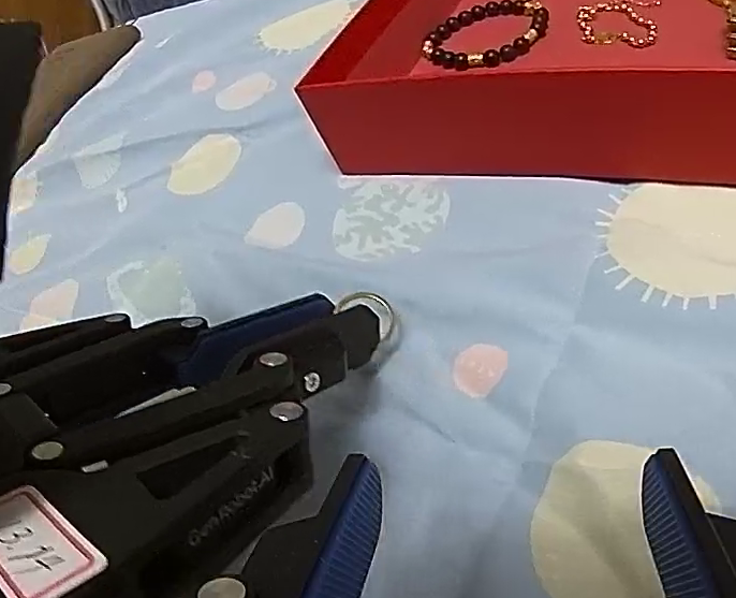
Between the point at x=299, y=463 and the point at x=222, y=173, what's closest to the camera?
the point at x=299, y=463
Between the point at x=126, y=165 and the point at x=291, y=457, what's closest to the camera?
the point at x=291, y=457
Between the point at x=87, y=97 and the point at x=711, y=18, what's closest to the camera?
the point at x=711, y=18
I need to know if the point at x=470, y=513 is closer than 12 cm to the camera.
no
